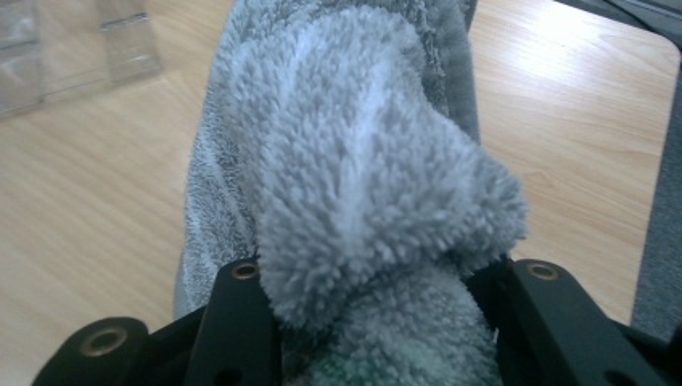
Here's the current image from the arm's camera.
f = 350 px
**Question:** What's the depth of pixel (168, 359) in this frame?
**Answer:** 6.4 cm

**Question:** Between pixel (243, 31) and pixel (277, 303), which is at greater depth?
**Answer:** Pixel (243, 31)

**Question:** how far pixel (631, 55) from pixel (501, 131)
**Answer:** 16.2 cm

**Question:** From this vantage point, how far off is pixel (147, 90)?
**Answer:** 29.4 cm

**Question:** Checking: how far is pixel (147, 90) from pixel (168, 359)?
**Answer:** 29.0 cm

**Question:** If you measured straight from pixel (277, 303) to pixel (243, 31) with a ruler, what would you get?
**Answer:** 7.3 cm

